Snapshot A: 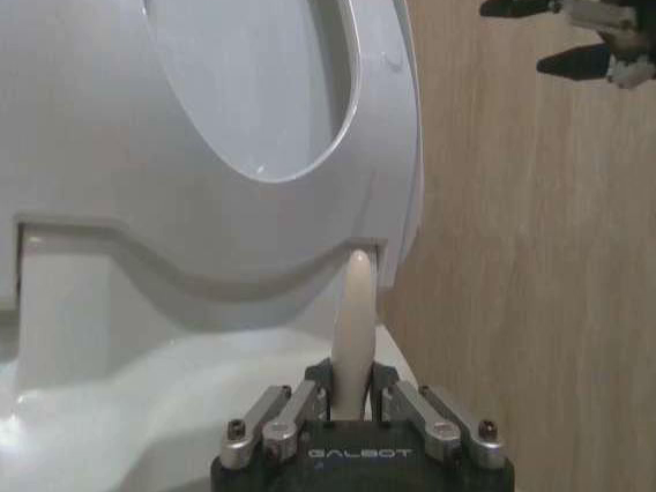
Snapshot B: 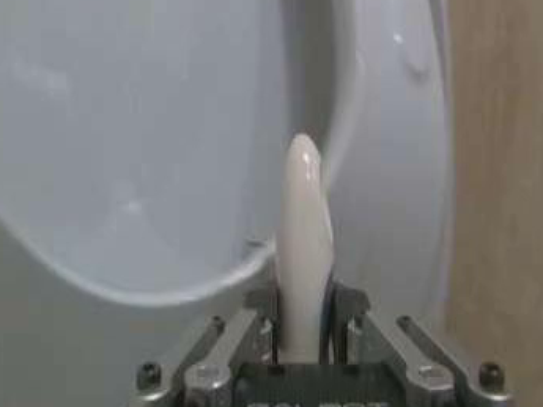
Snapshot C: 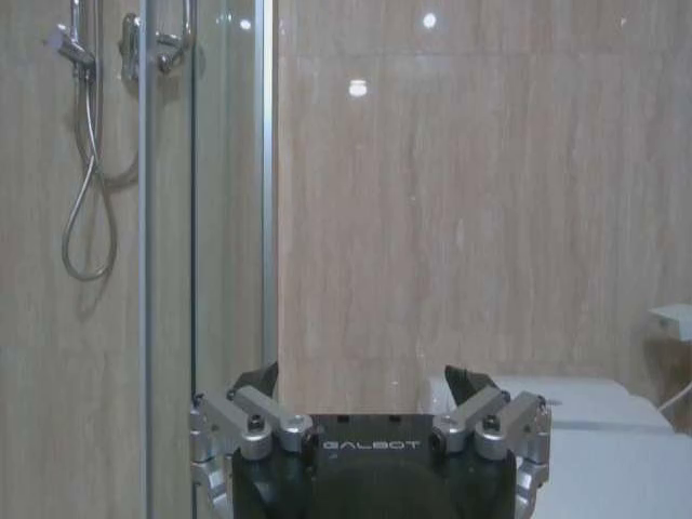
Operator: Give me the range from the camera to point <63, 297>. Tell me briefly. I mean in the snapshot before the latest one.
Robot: I'd say 7.7 inches.
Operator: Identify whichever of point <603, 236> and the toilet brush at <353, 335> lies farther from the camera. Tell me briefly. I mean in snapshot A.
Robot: Farther: point <603, 236>
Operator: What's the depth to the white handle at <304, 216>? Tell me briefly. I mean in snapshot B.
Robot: 7.5 inches, roughly.
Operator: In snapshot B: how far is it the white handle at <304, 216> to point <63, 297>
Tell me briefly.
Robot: About 3.7 inches.
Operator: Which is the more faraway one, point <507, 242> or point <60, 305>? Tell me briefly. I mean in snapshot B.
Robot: I'd go with point <507, 242>.
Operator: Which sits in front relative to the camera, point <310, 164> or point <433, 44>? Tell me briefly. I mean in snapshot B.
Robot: point <310, 164>
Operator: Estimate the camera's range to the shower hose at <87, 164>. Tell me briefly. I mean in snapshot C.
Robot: Somewhere near 37.2 inches.
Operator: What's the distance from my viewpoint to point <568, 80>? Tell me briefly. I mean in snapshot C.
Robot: About 34.3 inches from the camera.
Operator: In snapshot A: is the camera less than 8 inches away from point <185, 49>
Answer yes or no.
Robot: no
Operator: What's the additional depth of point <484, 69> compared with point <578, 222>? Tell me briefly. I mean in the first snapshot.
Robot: 5.7 inches behind.
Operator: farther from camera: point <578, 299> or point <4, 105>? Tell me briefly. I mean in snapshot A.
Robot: Looks like point <578, 299>.
